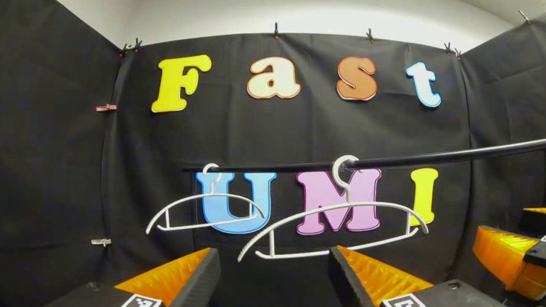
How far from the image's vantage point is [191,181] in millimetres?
899

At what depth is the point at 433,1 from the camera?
1.207 m

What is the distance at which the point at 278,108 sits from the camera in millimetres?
928

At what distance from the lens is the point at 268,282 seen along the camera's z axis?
2.806 ft

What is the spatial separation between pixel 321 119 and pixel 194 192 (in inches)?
24.17

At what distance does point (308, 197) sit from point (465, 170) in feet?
2.631

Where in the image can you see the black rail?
[463,153]

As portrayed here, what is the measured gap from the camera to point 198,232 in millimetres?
875

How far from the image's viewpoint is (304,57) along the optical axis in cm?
95.4

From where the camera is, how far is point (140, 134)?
91.8cm

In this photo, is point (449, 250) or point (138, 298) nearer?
point (138, 298)

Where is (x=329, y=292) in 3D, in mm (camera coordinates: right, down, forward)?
(242, 690, 816)

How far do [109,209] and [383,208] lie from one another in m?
1.197

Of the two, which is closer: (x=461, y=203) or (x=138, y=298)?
(x=138, y=298)

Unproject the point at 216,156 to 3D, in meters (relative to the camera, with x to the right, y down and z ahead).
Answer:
(-0.228, 0.013, 0.914)

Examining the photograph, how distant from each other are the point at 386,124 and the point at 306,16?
96.5cm

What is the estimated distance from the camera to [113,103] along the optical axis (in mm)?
927
